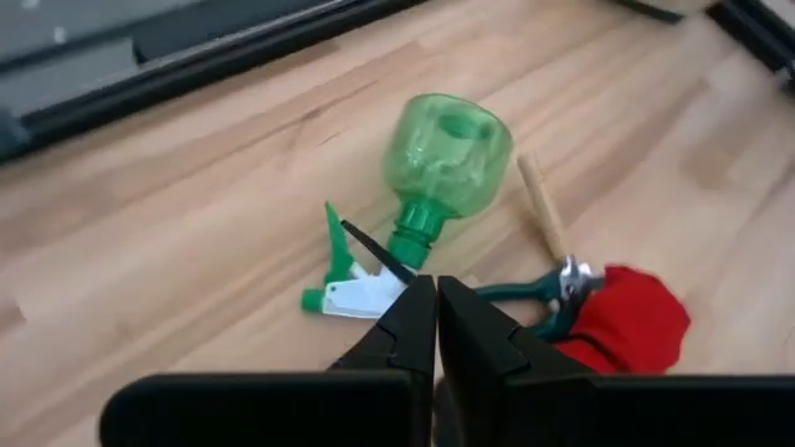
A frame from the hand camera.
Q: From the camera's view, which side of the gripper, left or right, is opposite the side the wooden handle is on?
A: Left.
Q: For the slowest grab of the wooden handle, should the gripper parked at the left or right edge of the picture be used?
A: Left.
